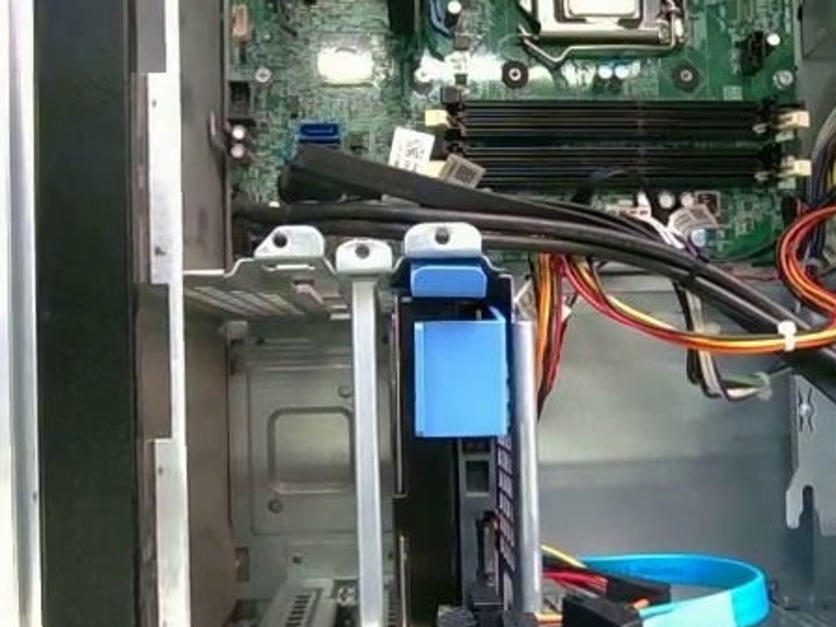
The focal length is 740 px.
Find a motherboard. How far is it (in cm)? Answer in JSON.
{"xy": [562, 41], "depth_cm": 31.3}
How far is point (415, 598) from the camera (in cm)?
16.7
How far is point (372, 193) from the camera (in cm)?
24.3
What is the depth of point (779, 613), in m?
0.298
